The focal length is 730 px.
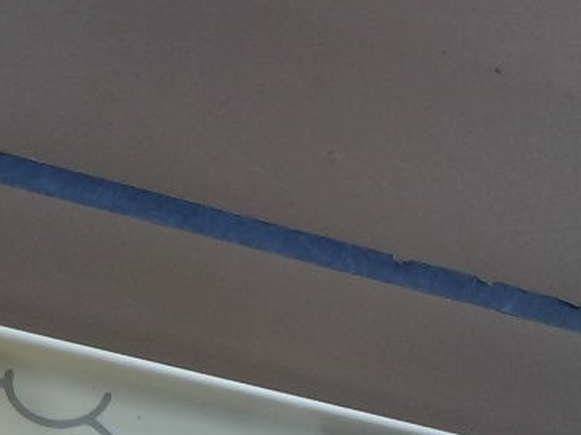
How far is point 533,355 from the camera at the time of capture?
245mm

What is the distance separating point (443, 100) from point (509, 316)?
79 millimetres

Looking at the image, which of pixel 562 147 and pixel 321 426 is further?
pixel 562 147

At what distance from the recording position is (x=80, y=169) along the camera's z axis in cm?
23.1

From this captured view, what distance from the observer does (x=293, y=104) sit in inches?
9.84

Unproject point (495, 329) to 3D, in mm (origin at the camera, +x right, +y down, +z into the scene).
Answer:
(69, 38, 245)

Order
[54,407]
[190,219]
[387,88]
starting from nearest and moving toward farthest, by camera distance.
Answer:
[54,407] → [190,219] → [387,88]

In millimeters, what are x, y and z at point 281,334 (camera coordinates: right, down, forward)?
(-3, 37, 231)

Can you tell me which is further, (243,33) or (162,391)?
(243,33)

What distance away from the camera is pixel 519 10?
275 mm

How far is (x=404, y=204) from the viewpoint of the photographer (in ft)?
0.817

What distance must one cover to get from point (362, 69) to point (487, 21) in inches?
2.09

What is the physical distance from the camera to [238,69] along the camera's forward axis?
0.249 meters

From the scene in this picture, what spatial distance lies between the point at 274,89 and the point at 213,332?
85 mm

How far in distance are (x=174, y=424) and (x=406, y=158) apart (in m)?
0.117

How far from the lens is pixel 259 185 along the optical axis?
0.791 feet

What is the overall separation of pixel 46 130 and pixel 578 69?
0.191m

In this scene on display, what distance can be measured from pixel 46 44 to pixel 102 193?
5.3cm

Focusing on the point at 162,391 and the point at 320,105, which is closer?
the point at 162,391

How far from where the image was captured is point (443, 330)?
241 mm

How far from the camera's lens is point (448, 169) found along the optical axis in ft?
0.836

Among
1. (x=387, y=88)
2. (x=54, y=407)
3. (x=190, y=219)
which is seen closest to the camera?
(x=54, y=407)

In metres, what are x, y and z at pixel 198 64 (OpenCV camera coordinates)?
(-0.031, -0.051, 0.247)
